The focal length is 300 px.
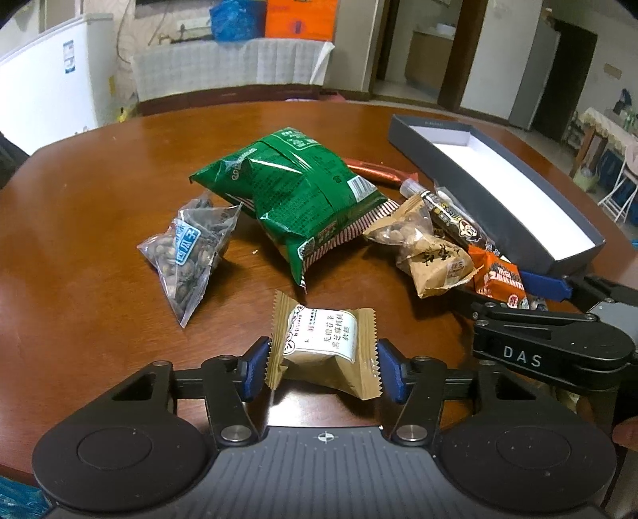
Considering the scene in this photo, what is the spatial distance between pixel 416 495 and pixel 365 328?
0.316ft

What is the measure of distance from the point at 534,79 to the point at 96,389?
12.913 feet

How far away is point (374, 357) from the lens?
0.128 m

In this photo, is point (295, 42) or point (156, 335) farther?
point (295, 42)

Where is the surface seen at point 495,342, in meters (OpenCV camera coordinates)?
(0.085, 0.033, 0.129)

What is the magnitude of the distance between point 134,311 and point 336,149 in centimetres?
31.5

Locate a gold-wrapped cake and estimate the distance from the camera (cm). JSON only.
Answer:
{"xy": [324, 347], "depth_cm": 12.6}

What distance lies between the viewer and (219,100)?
1.544 metres

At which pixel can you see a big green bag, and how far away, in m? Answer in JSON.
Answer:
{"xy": [295, 199], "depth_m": 0.188}

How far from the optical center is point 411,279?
21.8cm

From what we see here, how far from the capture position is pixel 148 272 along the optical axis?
19.7 centimetres

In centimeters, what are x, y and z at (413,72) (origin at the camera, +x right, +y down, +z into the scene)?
(106.2, -248.5, 289.7)

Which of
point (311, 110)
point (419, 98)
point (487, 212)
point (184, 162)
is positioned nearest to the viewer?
point (487, 212)

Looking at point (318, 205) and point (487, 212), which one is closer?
point (318, 205)

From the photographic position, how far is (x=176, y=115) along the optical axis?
0.426 metres

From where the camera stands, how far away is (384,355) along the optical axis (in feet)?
0.385

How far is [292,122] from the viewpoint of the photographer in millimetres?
425

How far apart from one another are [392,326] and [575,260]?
19.3 centimetres

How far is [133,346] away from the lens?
0.157m
